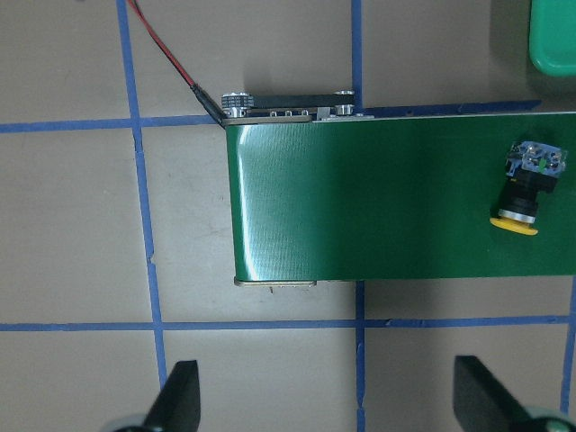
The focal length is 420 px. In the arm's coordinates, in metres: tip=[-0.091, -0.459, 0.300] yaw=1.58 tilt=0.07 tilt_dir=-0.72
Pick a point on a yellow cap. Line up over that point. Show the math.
Yellow cap: pixel (518, 227)
Where the gripper would land: (316, 237)
Gap right in the image ≈ 0.177 m
Gap up in the image ≈ 0.011 m
Image right, in the arm's axes = (cos(yaw), sin(yaw)) = (cos(1.58), sin(1.58)) = (-0.009, 1.000)
Image up, in the arm's axes = (-sin(yaw), cos(yaw)) = (-1.000, -0.009)
Move = gap right * image right + gap up * image up = 0.177 * (-0.009, 1.000) + 0.011 * (-1.000, -0.009) = (-0.013, 0.177) m
Target = tip + move = (-0.091, -0.459) + (-0.013, 0.177) = (-0.104, -0.282) m
Length of the move = sqrt((-0.013)^2 + 0.177^2) = 0.177 m
Lined up before the move (within 0.02 m)? 0.177 >= 0.02, so no
